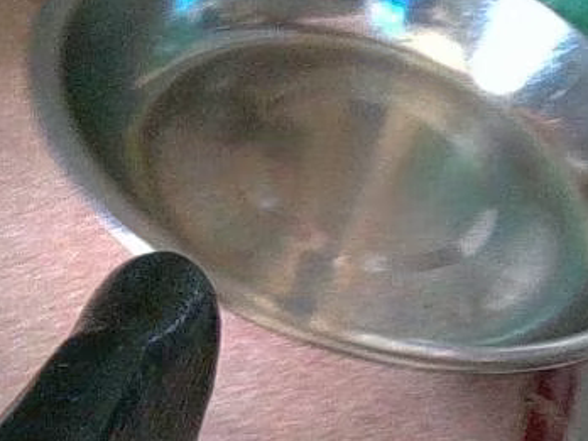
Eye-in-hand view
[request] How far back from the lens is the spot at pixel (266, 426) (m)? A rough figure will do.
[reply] 0.14 meters.
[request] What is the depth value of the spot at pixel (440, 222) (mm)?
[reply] 186 millimeters.
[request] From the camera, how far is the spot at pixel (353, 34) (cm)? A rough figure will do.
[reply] 23 centimeters.
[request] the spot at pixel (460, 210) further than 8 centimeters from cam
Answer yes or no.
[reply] Yes.
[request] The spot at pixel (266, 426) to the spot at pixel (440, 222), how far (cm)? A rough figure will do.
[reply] 8 centimeters.
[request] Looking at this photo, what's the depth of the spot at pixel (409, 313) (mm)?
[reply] 163 millimeters.
